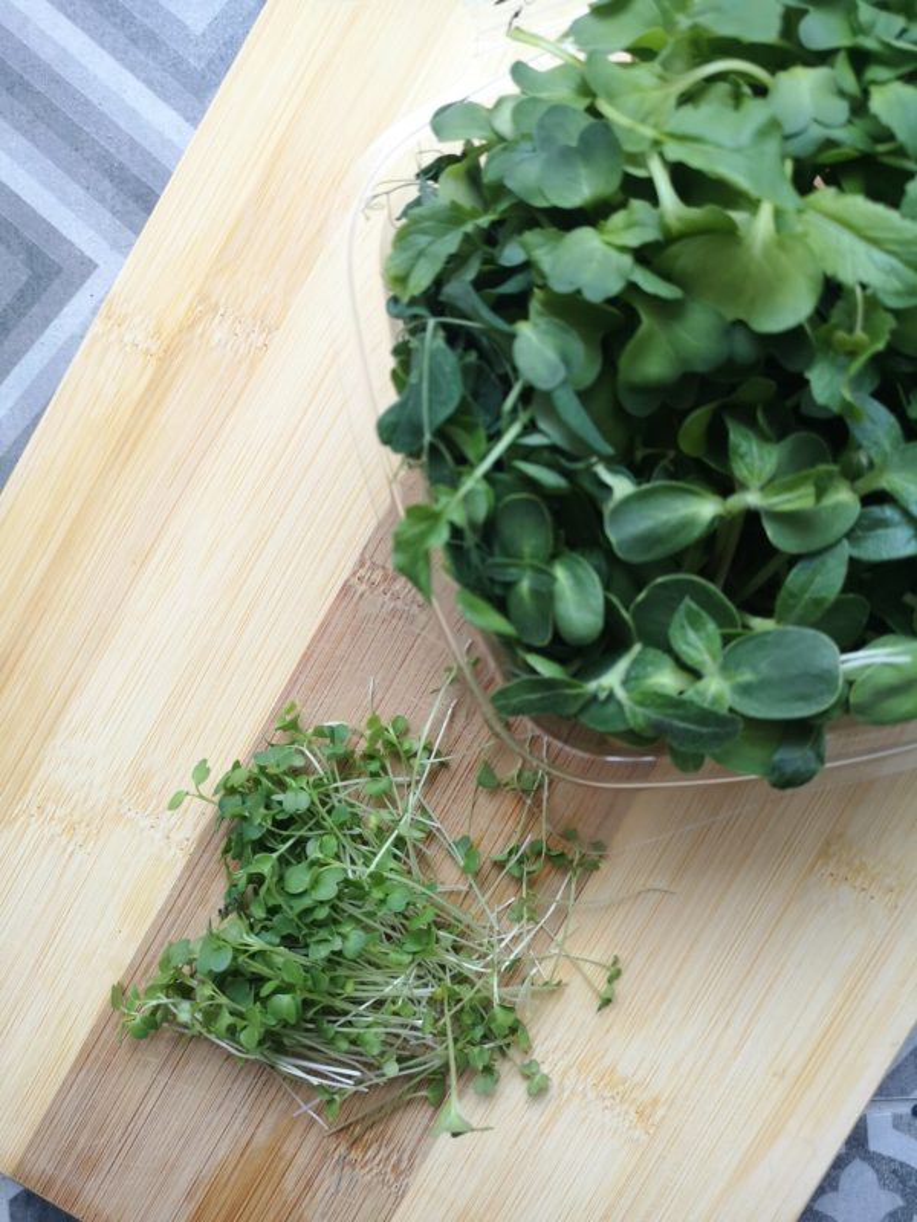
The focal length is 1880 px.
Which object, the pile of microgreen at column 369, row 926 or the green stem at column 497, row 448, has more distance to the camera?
The pile of microgreen.

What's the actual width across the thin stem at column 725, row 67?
0.2 centimetres.

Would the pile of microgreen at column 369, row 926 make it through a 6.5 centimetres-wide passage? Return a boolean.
False

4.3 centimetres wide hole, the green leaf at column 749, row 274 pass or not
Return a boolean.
True

